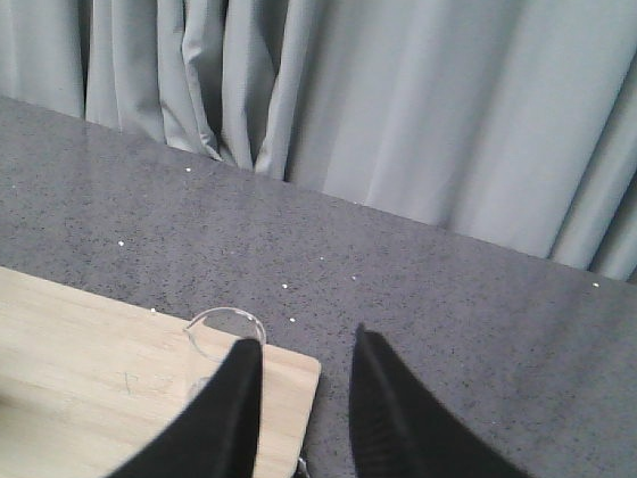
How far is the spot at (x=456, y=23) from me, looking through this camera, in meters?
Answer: 0.585 meters
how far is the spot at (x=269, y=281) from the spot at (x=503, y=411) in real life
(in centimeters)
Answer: 23.3 centimeters
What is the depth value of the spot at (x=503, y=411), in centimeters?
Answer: 45.3 centimeters
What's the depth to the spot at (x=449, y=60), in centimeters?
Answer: 60.5 centimeters
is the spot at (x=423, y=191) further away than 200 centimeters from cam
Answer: No
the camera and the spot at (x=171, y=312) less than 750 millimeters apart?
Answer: Yes
